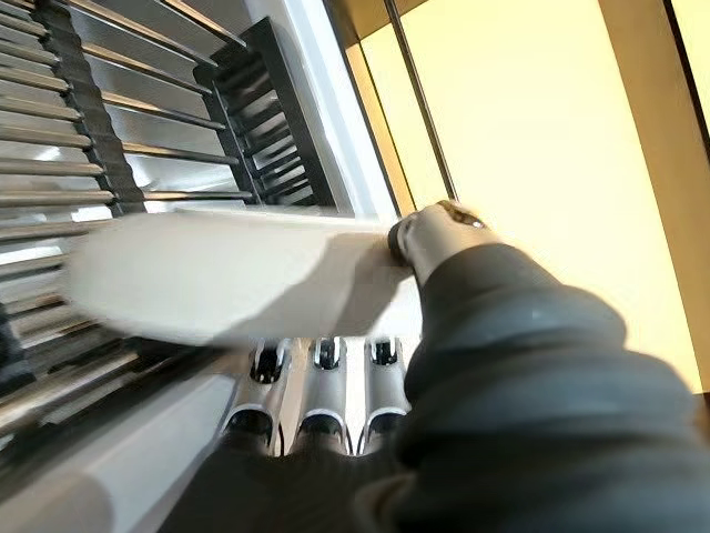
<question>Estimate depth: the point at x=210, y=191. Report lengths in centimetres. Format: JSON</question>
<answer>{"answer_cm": 25.6}</answer>
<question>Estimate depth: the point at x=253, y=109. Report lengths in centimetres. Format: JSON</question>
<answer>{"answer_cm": 28.1}</answer>
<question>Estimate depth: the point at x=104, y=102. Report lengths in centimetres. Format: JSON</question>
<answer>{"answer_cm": 20.6}</answer>
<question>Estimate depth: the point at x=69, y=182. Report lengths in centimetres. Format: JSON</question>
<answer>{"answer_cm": 17.3}</answer>
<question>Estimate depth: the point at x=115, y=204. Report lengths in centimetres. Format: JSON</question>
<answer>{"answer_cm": 18.8}</answer>
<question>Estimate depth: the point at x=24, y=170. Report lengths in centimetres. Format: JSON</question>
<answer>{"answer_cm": 15.5}</answer>
